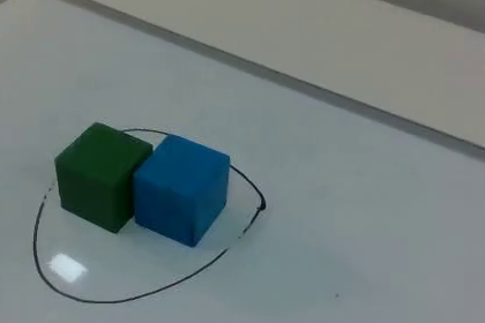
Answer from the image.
1. Toward the green cube near (95, 168), how far does the blue cube near (180, 183) need to go in each camera direction: left/right, up/down, forward/back? [cm]
5.7 to the left, 1.1 up and 1.2 forward
2. Is the green cube near (95, 168) broader than 10 cm?
No
